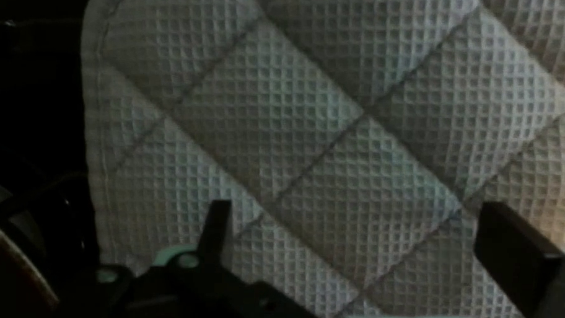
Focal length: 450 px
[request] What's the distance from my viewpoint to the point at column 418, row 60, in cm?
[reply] Depth: 15.6 cm.
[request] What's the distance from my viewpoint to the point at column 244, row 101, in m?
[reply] 0.160 m.
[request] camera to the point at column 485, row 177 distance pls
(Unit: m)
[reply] It's 0.166 m away.
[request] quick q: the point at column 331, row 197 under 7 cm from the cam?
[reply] no
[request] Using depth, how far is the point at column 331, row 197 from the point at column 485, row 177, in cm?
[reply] I get 5.5 cm.
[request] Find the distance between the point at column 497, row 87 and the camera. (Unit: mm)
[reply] Close to 159 mm.
